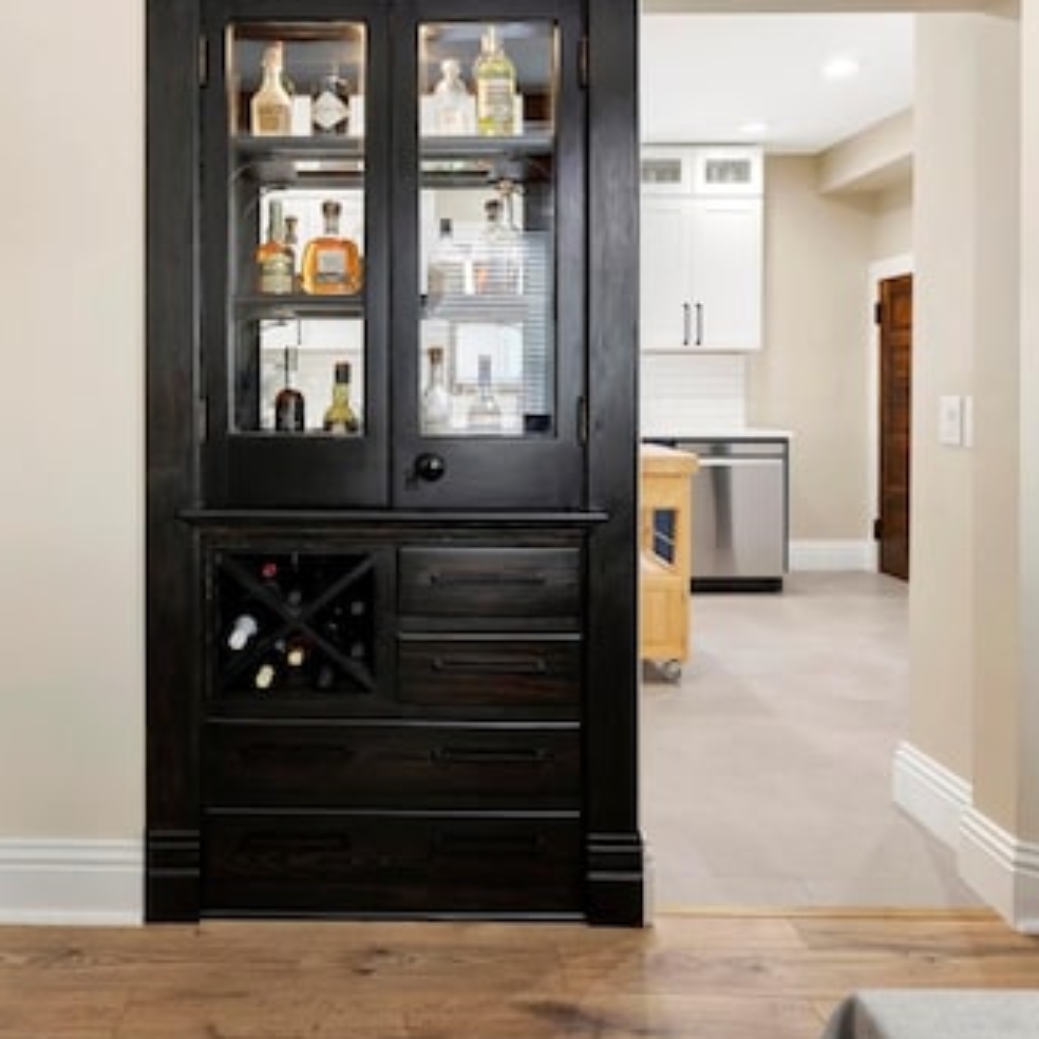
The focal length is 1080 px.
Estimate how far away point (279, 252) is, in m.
2.568
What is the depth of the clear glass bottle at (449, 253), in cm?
256.6
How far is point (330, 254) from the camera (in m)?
2.561
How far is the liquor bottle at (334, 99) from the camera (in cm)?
257.4
